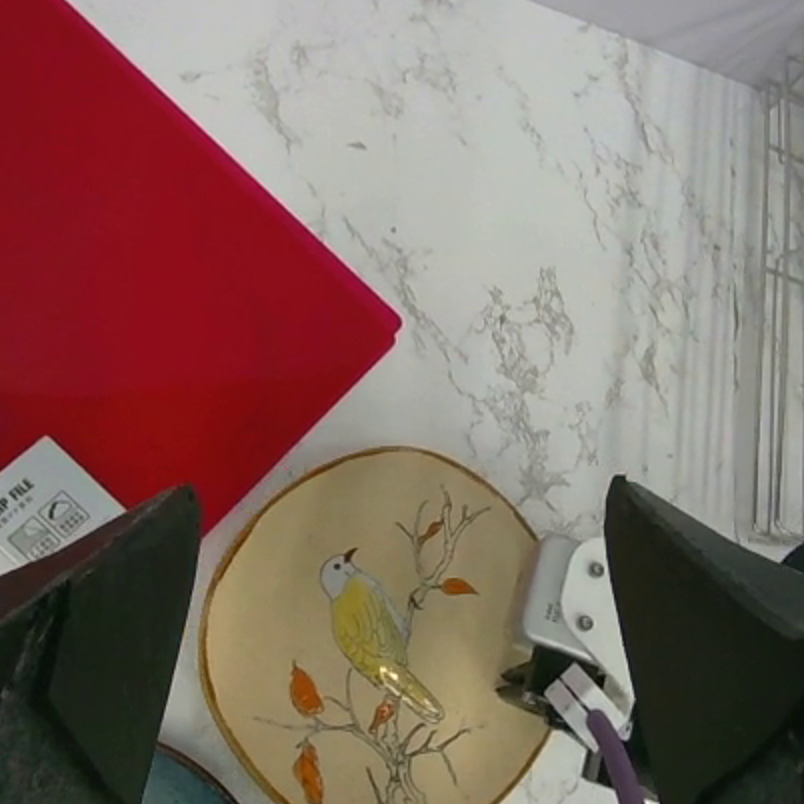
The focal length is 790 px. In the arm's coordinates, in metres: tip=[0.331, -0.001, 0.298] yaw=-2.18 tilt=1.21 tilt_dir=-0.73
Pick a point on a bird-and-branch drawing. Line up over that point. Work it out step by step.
Bird-and-branch drawing: at (371, 627)
Where the gripper would land: (240, 601)
Offset right in the image ≈ 0.070 m
Offset up in the image ≈ -0.012 m
Image right, in the arm's axes = (cos(yaw), sin(yaw)) = (cos(-2.18), sin(-2.18)) = (-0.572, -0.820)
Image up, in the arm's axes = (-sin(yaw), cos(yaw)) = (0.820, -0.572)
Move = offset right · image right + offset up · image up = 0.070 · (-0.572, -0.820) + (-0.012) · (0.820, -0.572) = (-0.050, -0.051) m
Goal = tip + move = (0.331, -0.001) + (-0.050, -0.051) = (0.281, -0.052) m
Length of the move = √((-0.050)² + (-0.051)²) = 0.071 m
Lined up before the move (within 0.02 m)? 0.071 ≥ 0.02, so no
